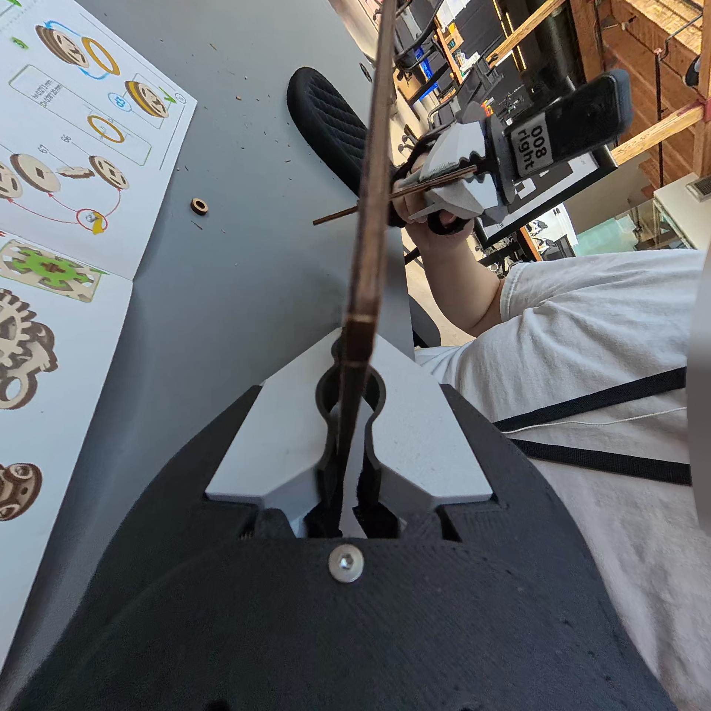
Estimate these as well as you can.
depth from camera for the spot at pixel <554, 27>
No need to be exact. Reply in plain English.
Its depth is about 190 inches.
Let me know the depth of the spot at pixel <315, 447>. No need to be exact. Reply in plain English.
Estimated at 3 inches.
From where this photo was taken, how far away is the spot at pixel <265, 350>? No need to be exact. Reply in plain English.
It's roughly 7 inches from the lens.
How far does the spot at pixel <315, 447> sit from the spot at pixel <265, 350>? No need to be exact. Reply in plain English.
4 inches
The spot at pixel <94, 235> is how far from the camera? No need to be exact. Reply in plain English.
5 inches, roughly.
